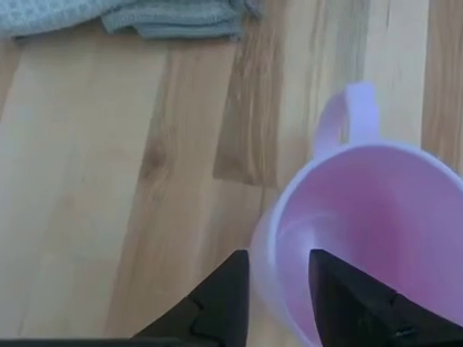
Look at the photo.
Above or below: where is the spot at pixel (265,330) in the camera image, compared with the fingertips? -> Below.
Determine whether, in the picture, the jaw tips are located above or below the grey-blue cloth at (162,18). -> Below.
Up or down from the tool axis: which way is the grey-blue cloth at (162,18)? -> Up.
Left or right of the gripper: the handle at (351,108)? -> Right.
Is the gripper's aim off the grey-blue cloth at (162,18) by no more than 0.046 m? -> No.
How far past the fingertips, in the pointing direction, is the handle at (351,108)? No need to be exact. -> 0.06 m.
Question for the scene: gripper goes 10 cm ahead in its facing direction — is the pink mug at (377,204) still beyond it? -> No.
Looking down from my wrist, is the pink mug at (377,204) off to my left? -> No.
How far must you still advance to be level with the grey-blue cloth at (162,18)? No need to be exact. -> 0.16 m.
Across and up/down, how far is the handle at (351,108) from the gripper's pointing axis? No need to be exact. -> Right by 0.03 m, up by 0.04 m.
